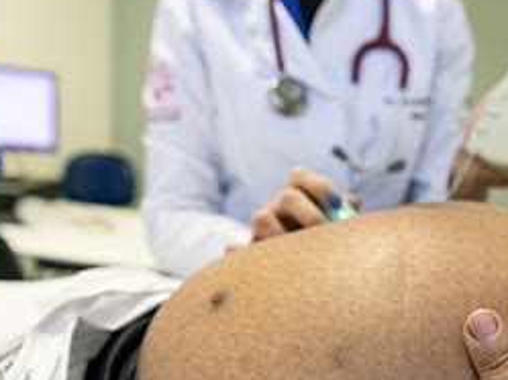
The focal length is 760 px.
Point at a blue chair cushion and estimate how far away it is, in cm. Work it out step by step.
Pixel: (100, 178)
Edges: (64, 176), (133, 182)
Size in the image = √((133 − 64)² + (182 − 176)²) = 69 px
True size ≈ 21.0 cm
Distance from the camera = focal length × true size / size in the image = 760 × 21.0 / 69 = 231.3 cm
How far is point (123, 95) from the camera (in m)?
2.57
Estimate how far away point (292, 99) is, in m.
0.94
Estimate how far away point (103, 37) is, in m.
2.46
